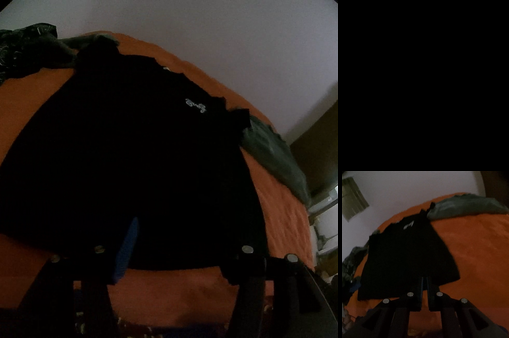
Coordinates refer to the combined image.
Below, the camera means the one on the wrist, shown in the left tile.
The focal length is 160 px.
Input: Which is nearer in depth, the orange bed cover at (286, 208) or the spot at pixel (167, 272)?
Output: spot at pixel (167, 272)
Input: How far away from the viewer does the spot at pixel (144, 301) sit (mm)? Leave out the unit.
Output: 157
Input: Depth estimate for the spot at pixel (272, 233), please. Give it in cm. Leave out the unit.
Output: 33.9
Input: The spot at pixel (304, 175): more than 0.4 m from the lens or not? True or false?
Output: True.
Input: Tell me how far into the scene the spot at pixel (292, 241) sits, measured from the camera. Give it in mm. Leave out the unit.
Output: 369
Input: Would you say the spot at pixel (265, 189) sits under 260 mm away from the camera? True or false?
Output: False.
